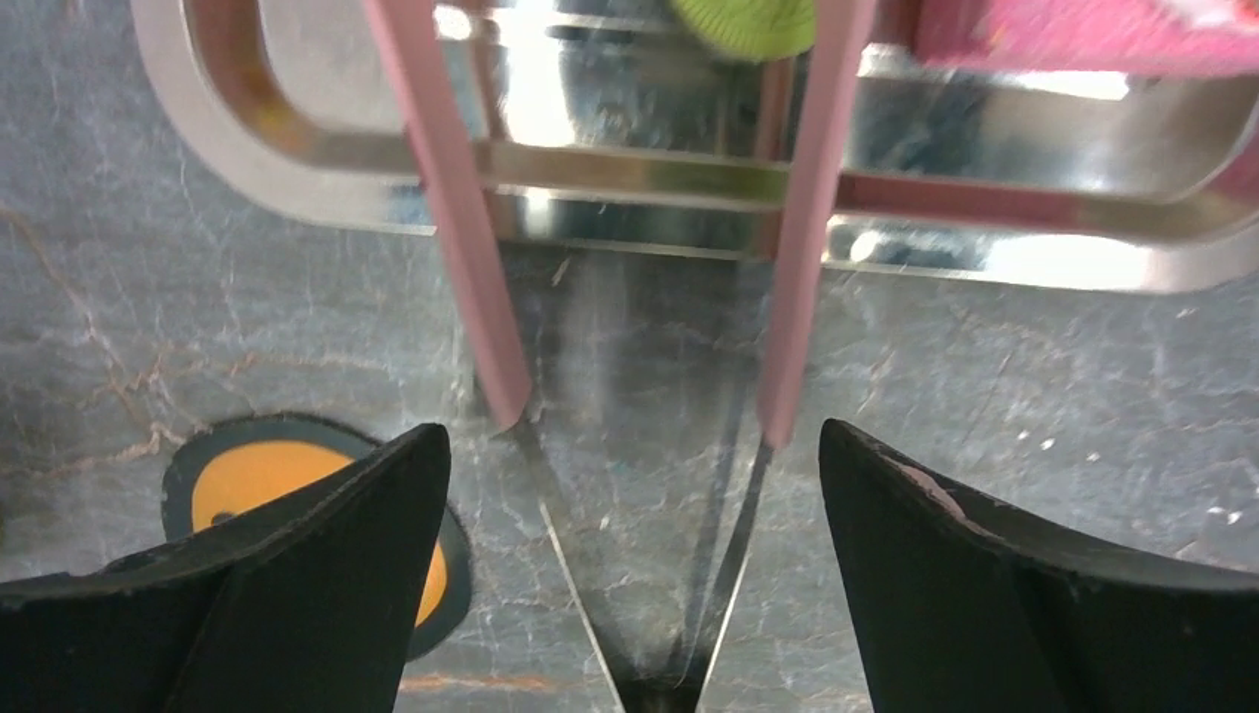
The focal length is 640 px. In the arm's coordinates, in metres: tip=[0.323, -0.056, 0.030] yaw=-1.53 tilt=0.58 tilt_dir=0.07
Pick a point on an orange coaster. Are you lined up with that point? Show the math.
Orange coaster: at (260, 456)
Going straight down, the gripper lands at: (633, 407)
Error right in the image ≈ -0.103 m
Error up in the image ≈ -0.015 m
Image right, in the arm's axes = (cos(yaw), sin(yaw)) = (cos(-1.53), sin(-1.53)) = (0.041, -0.999)
Image up, in the arm's axes = (-sin(yaw), cos(yaw)) = (0.999, 0.041)
Move = error right * image right + error up * image up = -0.103 * (0.041, -0.999) + (-0.015) * (0.999, 0.041) = (-0.019, 0.102) m
New position = tip + move = (0.323, -0.056) + (-0.019, 0.102) = (0.304, 0.046) m
Length of the move = sqrt((-0.019)^2 + 0.102^2) = 0.104 m
Lined up (within 0.02 m)? 0.104 >= 0.02, so no
